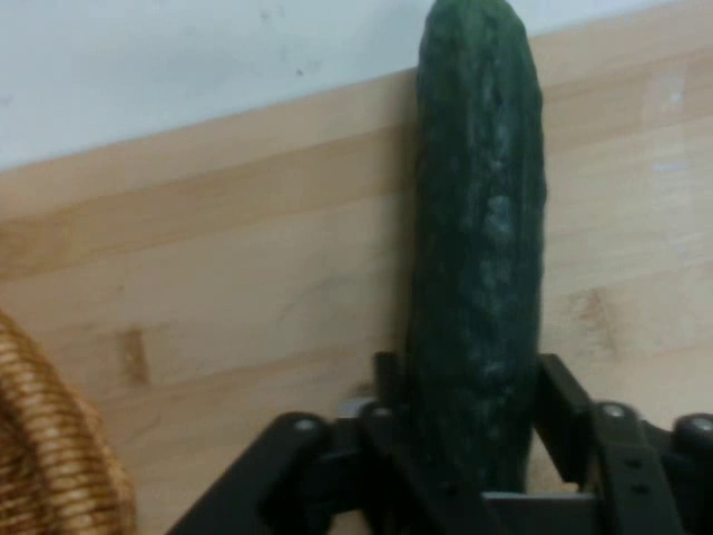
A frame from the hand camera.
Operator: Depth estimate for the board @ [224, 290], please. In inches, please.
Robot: 8.6 in
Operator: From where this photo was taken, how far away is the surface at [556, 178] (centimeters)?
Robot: 21.6 cm
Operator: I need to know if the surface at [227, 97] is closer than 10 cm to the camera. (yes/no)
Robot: no
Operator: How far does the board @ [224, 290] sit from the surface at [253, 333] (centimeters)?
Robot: 1.7 cm
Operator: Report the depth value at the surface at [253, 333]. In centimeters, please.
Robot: 21.5 cm
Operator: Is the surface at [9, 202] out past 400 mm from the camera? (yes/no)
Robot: no
